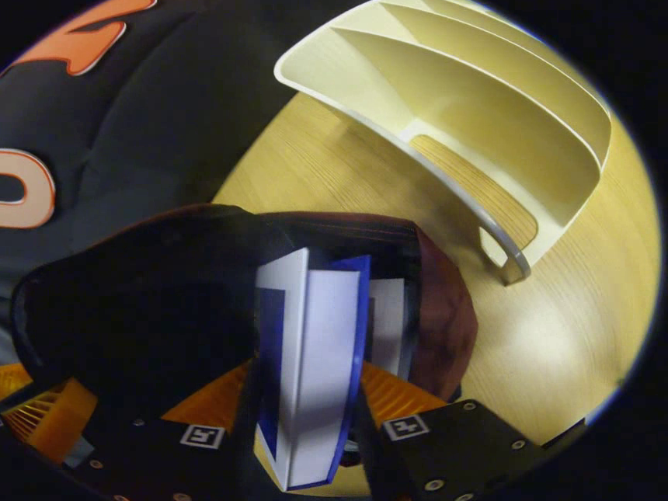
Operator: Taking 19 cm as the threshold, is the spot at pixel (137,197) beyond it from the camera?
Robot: Yep.
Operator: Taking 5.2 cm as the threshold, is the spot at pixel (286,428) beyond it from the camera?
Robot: Yep.
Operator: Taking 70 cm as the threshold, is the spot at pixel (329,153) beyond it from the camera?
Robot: Nope.
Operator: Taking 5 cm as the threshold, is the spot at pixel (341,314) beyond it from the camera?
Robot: Yep.
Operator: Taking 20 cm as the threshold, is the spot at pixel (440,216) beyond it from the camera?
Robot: Yep.
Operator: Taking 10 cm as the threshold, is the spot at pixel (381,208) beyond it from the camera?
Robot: Yep.
